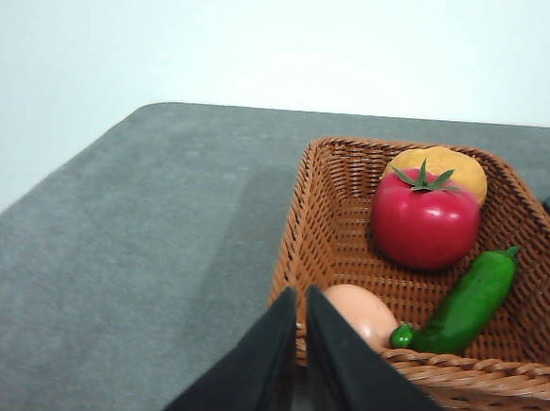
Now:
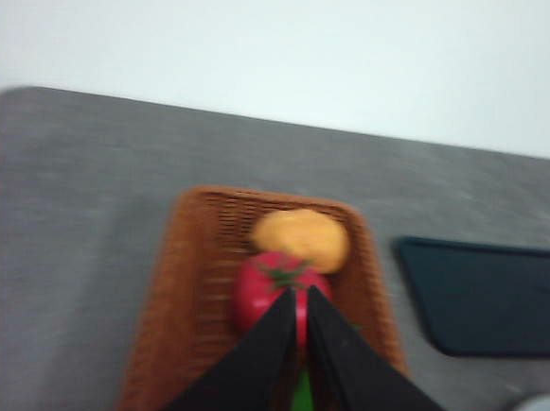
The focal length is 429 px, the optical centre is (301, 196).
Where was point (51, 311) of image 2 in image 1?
[200, 239]
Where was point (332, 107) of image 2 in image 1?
[446, 97]
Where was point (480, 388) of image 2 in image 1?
out of view
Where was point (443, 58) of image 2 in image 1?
out of view
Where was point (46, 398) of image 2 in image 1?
[200, 299]
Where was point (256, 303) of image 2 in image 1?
[400, 206]
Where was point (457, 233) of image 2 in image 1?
out of view
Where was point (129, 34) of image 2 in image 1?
[253, 45]
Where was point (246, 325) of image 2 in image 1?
[390, 234]
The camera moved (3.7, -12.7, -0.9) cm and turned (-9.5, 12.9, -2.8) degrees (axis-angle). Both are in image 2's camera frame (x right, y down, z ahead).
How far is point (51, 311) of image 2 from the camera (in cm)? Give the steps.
In image 1: (200, 239)
Lens distortion: small
Corrected for the turn = (200, 239) rotated by (9.5, -12.9, 2.8) degrees = (90, 160)
Parallax in y = 160 - 311 = -151 px
Pixels from centre = 160 - 196 = -36 px
Depth = (focal length · move down - pixels from centre · move ahead) / parallax = (429 · (-12.7) - (-36) · (-0.9)) / (-151) = (-5448.3 - 32.4) / (-151) = -5480.7 / (-151) = 36.3 cm
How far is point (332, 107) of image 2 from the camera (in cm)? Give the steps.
In image 1: (446, 97)
Lens distortion: small
Corrected for the turn = (446, 97) rotated by (9.5, -12.9, 2.8) degrees = (355, 30)
Parallax in y = 30 - 107 = -77 px
Pixels from centre = 30 - 196 = -166 px
Depth = (focal length · move down - pixels from centre · move ahead) / parallax = (429 · (-12.7) - (-166) · (-0.9)) / (-77) = (-5448.3 - 149.4) / (-77) = -5597.7 / (-77) = 72.7 cm
